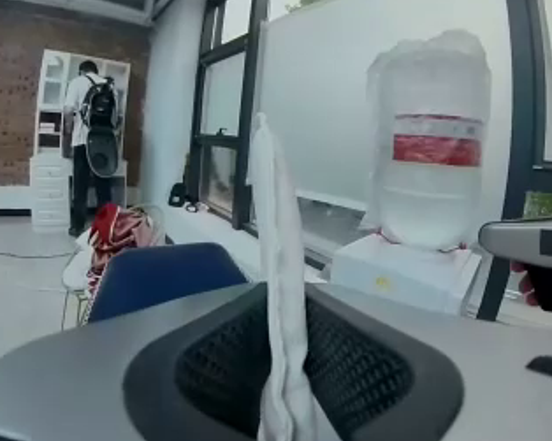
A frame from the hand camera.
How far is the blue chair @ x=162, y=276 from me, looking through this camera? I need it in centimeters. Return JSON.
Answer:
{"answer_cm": 61.9}
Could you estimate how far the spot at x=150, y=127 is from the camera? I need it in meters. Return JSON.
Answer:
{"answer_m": 2.900}
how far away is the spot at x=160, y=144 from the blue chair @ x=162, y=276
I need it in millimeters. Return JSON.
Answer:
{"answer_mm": 2422}
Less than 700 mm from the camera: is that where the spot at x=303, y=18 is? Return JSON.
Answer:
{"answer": false}
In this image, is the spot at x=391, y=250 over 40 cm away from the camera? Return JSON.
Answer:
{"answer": true}
